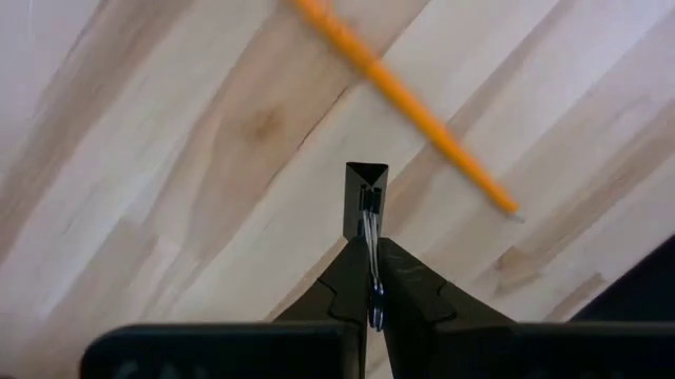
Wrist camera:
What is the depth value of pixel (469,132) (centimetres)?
Depth: 12.4 cm.
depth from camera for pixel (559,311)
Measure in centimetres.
Maybe 18.0 cm.
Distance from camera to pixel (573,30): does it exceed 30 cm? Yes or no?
No.
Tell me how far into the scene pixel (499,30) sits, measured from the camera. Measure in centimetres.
Estimated at 10.9 cm.
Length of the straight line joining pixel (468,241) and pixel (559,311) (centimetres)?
Approximately 8.0 cm.
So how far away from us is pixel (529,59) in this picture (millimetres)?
About 115 mm.
